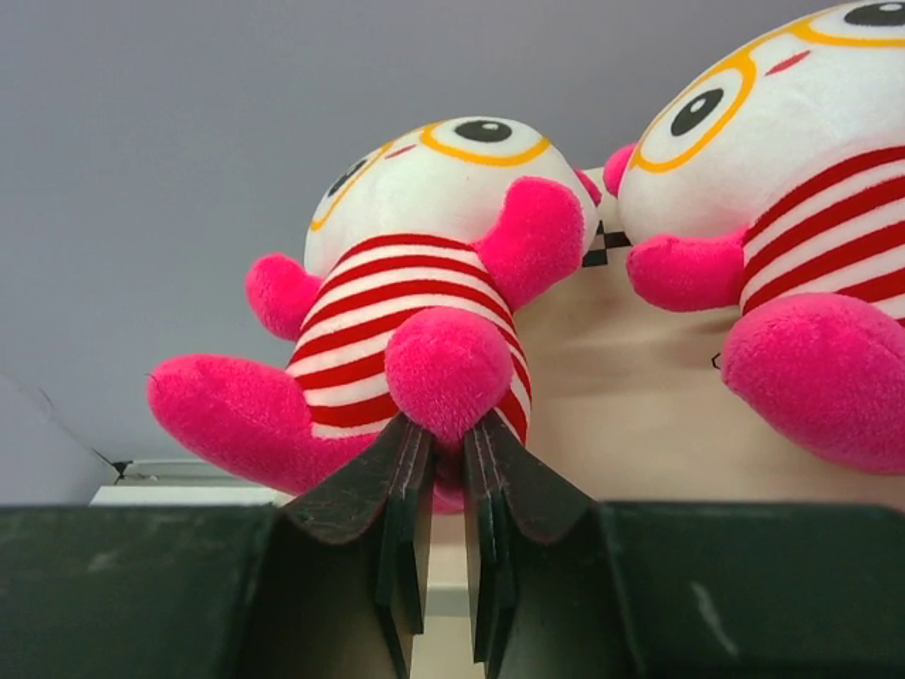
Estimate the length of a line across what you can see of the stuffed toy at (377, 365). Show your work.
Physical size ≈ 15.5 cm
Endpoints: (265, 485), (566, 163)
Apparent size = sqrt((566 - 265)^2 + (485 - 163)^2) = 441 px
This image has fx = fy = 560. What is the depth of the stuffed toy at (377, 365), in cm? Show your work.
Distance from the camera = focal length * physical size / apparent size = 560 * 15.5 / 441 = 19.7 cm
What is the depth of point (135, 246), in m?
0.557
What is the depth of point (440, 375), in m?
0.118
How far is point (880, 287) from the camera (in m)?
0.144
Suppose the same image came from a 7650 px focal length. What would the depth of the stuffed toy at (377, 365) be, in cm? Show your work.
Distance from the camera = focal length * physical size / apparent size = 7650 * 15.5 / 441 = 268.9 cm
